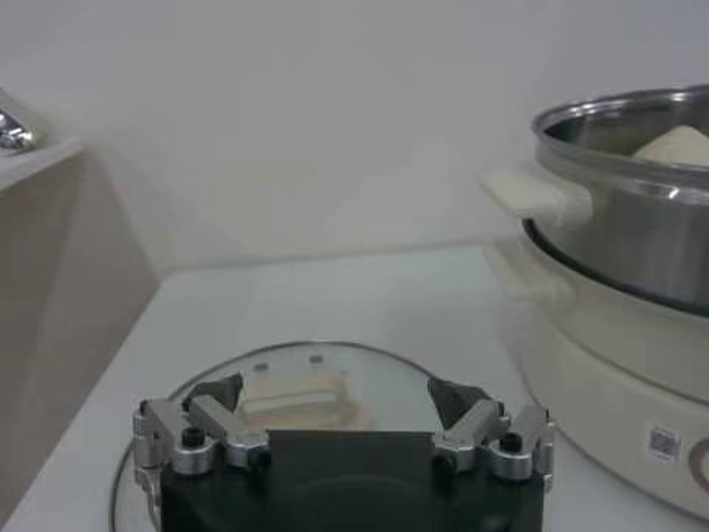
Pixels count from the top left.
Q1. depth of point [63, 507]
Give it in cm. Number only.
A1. 35.4

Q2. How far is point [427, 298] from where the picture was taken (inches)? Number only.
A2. 22.7

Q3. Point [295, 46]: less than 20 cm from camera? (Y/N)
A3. N

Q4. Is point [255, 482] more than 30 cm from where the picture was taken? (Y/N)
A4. N

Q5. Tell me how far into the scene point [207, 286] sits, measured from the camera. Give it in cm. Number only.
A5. 65.1

